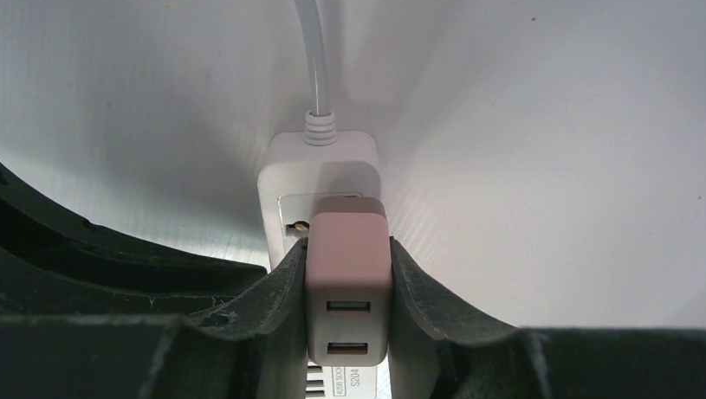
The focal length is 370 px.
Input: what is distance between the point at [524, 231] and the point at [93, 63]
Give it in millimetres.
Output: 213 mm
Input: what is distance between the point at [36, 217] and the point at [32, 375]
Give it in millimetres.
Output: 103 mm
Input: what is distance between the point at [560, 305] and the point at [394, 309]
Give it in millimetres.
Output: 171 mm
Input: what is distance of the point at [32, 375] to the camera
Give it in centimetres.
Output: 3.1 cm
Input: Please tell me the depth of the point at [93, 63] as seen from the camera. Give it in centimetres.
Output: 14.8 cm
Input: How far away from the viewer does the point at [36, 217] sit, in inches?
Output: 4.3 in
